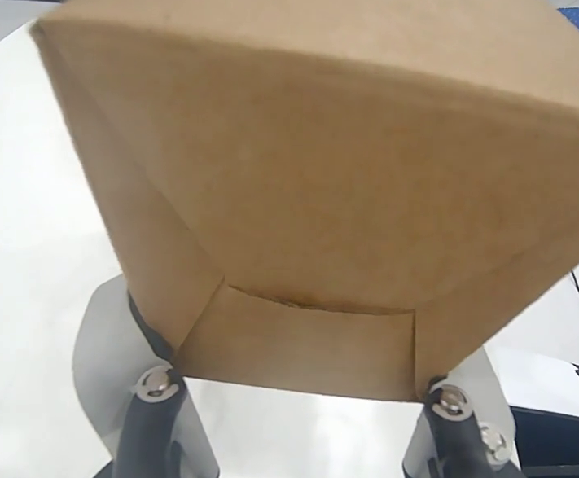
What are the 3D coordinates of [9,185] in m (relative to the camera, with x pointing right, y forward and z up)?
(-0.242, 0.349, 0.047)

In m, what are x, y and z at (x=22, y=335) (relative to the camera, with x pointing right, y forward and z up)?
(-0.183, 0.261, -0.065)

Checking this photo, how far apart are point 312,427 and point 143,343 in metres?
0.208

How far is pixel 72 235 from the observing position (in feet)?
1.076

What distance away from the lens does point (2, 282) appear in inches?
11.22

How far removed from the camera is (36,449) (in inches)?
8.46

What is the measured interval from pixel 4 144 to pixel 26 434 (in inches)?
11.07

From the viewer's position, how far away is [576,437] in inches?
22.74

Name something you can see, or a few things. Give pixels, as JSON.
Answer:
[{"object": "carton", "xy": [337, 151]}]

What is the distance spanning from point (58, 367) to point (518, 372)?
0.710 metres

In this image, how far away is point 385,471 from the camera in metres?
0.252

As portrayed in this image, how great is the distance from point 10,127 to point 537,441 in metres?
0.840

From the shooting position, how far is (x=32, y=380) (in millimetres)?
242

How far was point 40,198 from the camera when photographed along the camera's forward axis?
34.7cm

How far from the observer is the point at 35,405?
0.761ft
